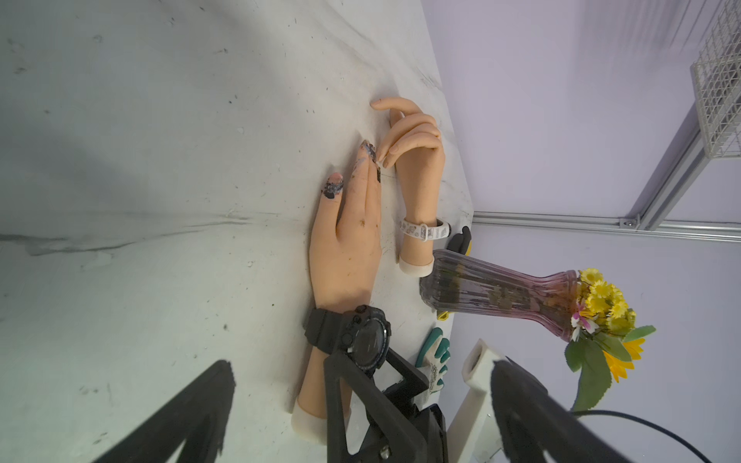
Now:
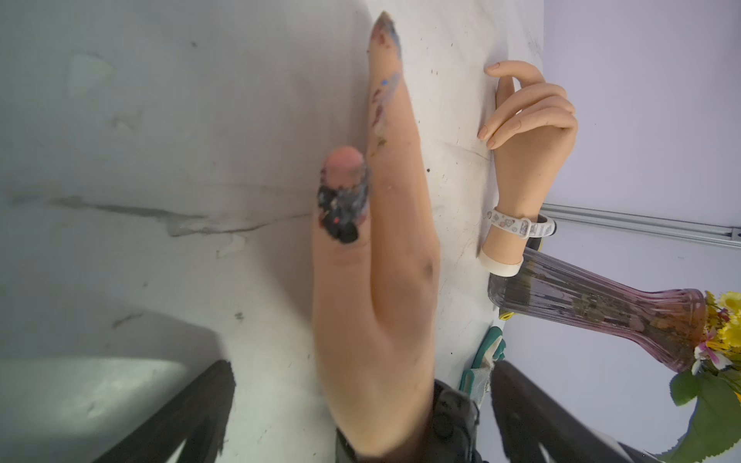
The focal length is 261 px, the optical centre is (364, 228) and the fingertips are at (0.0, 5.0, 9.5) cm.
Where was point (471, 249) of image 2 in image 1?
[390, 256]
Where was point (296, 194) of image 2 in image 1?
[164, 217]
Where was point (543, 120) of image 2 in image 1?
[414, 143]
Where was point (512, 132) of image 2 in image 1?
[396, 154]
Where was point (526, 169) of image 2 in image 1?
[416, 184]
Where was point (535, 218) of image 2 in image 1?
[433, 223]
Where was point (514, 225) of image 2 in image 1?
[416, 231]
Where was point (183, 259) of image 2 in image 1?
[45, 273]
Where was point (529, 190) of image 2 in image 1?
[420, 200]
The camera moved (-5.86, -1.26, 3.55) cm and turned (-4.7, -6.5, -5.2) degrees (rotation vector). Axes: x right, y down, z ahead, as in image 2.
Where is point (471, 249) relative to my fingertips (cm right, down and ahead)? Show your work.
In image 1: (390, 256)
Lens distortion: small
With the camera's turn undone = (390, 256) rotated by (4.7, 6.5, 5.2) degrees = (418, 238)
Shift in x = 418 - 471 = -53 px
Pixels from centre = 418 - 364 = 54 px
Depth = (focal length × move right - pixels from centre × move ahead) / shift = (261 × (-5.86) - 54 × 3.55) / (-53) = (-1529.46 - 191.7) / (-53) = -1721.16 / (-53) = 32.5 cm
Right of the camera = (x - centre x) × depth / focal length = (471 - 364) × 32.5 / 261 = 13.3 cm
Down from the camera = (y - centre y) × depth / focal length = (249 - 228) × 32.5 / 261 = 2.6 cm
Offset = (right, down, depth) - fingertips = (13.3, 2.6, 32.5) - (0.0, 5.0, 9.5) = (13.3, -2.4, 23.0) cm
Is that point where the fingertips would close? no
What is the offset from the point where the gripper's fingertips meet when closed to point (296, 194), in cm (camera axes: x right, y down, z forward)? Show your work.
In image 1: (164, 217)
Lens distortion: small
With the camera's turn undone = (164, 217) rotated by (4.7, 6.5, 5.2) degrees = (208, 181)
Shift in x = 208 - 296 = -88 px
Pixels from centre = 208 - 364 = -156 px
Depth = (focal length × move right - pixels from centre × move ahead) / shift = (261 × (-5.86) - (-156) × 3.55) / (-88) = (-1529.46 - (-553.8)) / (-88) = -975.66 / (-88) = 11.1 cm
Right of the camera = (x - centre x) × depth / focal length = (296 - 364) × 11.1 / 261 = -2.9 cm
Down from the camera = (y - centre y) × depth / focal length = (194 - 228) × 11.1 / 261 = -1.4 cm
Offset = (right, down, depth) - fingertips = (-2.9, -1.4, 11.1) - (0.0, 5.0, 9.5) = (-2.9, -6.4, 1.6) cm
Is that point where the fingertips would close? no
